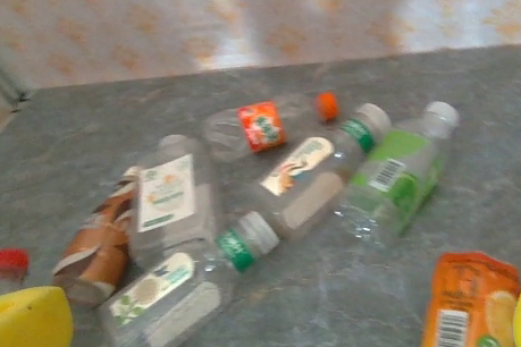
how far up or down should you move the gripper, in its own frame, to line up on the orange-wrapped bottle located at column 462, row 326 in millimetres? Down: 163 millimetres
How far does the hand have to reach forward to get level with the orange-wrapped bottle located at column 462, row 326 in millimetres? 137 millimetres
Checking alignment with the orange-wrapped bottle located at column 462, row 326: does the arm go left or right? Right
